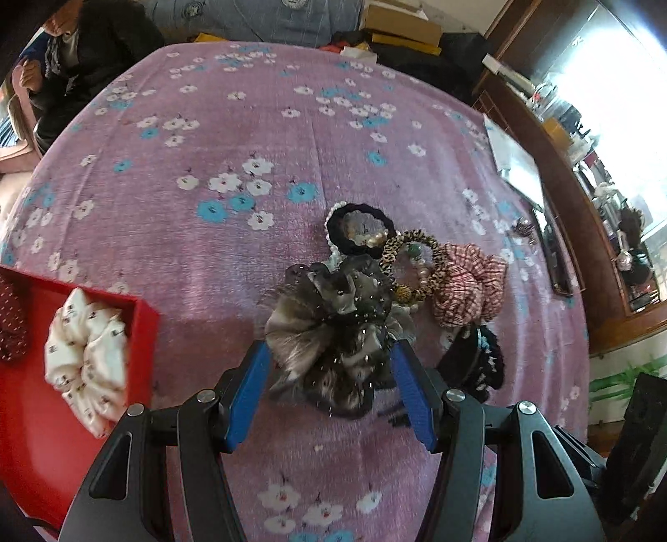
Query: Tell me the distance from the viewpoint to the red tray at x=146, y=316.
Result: Roughly 124 mm
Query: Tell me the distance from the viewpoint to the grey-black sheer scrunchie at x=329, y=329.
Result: Roughly 138 mm
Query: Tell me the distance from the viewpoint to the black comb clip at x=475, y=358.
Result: Roughly 160 mm
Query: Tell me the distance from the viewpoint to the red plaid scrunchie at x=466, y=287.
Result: Roughly 187 mm
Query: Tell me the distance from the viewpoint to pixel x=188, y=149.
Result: Roughly 202 mm
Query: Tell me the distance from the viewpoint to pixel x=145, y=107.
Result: Roughly 210 mm
